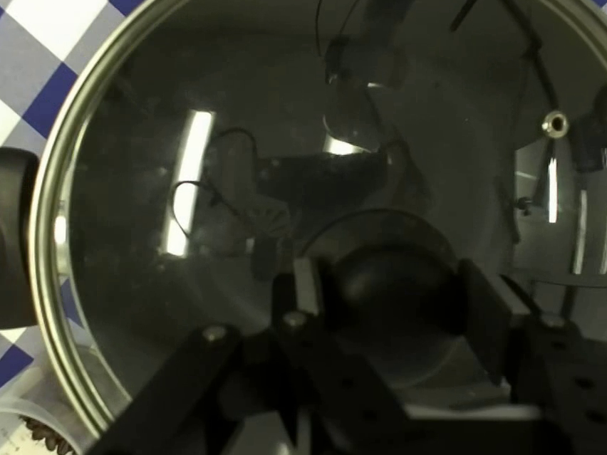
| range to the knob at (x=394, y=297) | 15 cm. |
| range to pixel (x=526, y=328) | 13 cm. |
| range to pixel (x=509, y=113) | 20 cm. |
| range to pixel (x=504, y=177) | 21 cm. |
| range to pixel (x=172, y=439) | 9 cm. |
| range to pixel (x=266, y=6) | 19 cm. |
